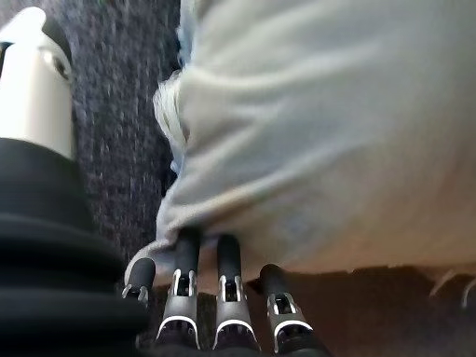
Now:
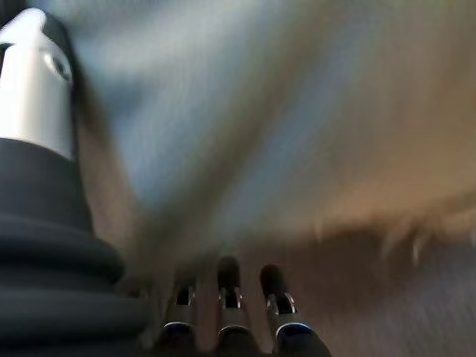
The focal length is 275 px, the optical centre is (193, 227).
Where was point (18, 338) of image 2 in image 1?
on the gripper
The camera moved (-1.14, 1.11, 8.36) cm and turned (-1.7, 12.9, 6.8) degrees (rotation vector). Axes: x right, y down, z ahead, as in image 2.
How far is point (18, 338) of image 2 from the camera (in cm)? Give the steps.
Same point in image 1: it moves with the camera, so can't triangulate
Depth by eye ≈ 4.4 cm
